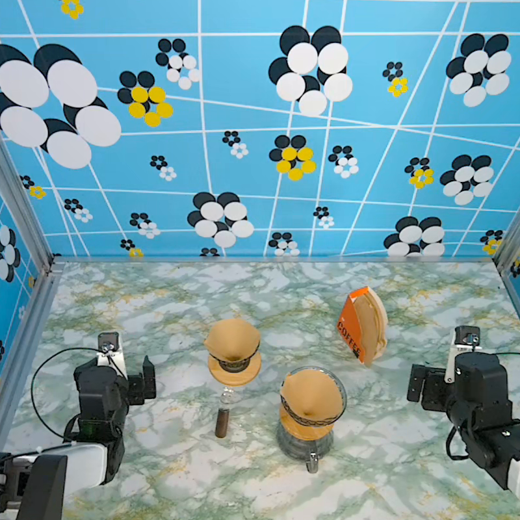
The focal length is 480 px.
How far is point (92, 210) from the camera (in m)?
1.17
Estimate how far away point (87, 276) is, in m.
1.20
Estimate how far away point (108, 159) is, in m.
1.05
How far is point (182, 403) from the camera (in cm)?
97.3
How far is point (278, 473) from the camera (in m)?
0.89
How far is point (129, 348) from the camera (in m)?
1.07
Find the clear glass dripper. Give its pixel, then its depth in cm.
(314, 396), 81.8 cm
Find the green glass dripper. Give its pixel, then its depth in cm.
(229, 366), 89.8 cm
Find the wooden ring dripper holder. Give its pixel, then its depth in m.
(244, 377), 0.880 m
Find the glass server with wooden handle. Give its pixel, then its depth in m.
(222, 417), 0.880 m
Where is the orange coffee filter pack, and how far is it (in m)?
(362, 323), 0.999 m
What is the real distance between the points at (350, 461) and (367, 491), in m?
0.06
